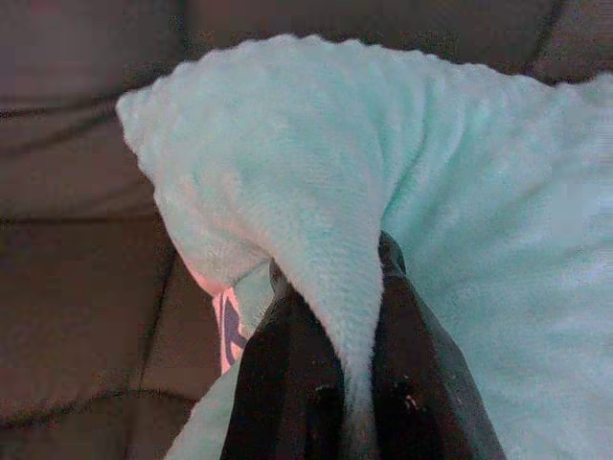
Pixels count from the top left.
**Question:** Roughly how far is the spot at (161, 33) from the spot at (272, 380) in the actual scene? Measure in meters. Reply in plain English.
**Answer:** Between the spot at (161, 33) and the spot at (272, 380), the distance is 0.517 m.

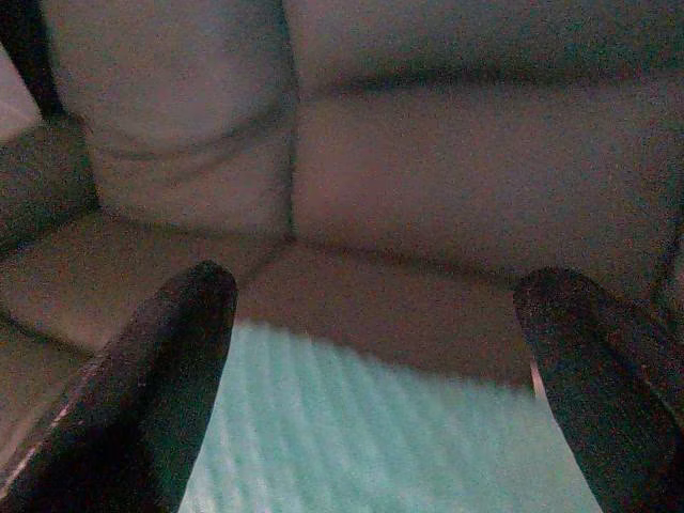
**Question:** Roughly how far is the spot at (573, 120) from the spot at (530, 153) in the actual scene? Measure in meters. Reply in plain English.
**Answer:** Between the spot at (573, 120) and the spot at (530, 153), the distance is 0.052 m.

